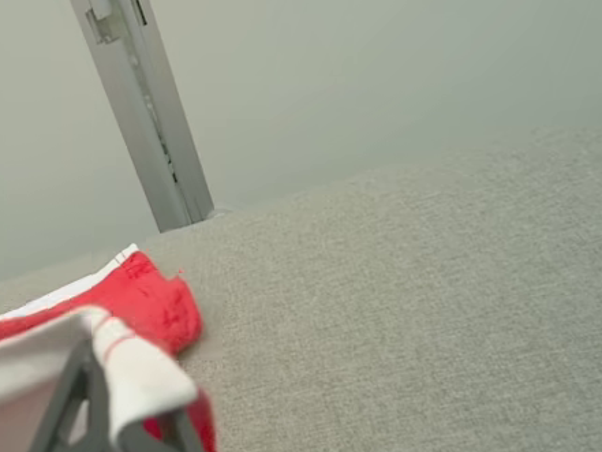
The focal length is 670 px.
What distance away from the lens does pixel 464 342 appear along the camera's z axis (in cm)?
30.8

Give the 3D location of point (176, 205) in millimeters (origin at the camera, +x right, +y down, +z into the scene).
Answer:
(-117, -21, 653)

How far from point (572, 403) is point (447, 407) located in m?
0.041

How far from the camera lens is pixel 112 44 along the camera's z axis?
58.7 cm

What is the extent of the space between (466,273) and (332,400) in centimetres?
10.1

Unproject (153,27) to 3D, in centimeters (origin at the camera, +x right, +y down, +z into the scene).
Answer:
(-12.5, -17.1, 58.7)

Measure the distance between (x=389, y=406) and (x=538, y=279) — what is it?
0.326 feet

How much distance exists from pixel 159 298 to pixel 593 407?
204mm

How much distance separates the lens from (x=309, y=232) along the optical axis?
1.376ft

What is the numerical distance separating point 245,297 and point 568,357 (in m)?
0.151

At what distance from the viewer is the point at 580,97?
2.131 ft

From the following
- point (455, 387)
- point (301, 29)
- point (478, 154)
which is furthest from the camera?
point (301, 29)

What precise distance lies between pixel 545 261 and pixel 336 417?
0.129 metres

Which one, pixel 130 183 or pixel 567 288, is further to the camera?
pixel 130 183

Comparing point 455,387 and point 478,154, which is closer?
point 455,387

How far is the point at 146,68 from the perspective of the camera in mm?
599

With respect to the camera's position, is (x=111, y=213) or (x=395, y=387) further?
(x=111, y=213)

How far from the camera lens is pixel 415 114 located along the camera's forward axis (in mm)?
642

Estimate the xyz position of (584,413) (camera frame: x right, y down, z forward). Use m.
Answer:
(0.096, 0.066, 0.266)

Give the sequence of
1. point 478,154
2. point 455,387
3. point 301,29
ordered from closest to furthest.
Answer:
point 455,387, point 478,154, point 301,29

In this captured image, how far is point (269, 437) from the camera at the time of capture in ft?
0.895

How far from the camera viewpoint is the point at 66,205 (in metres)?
0.643

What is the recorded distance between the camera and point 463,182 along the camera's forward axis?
429 millimetres
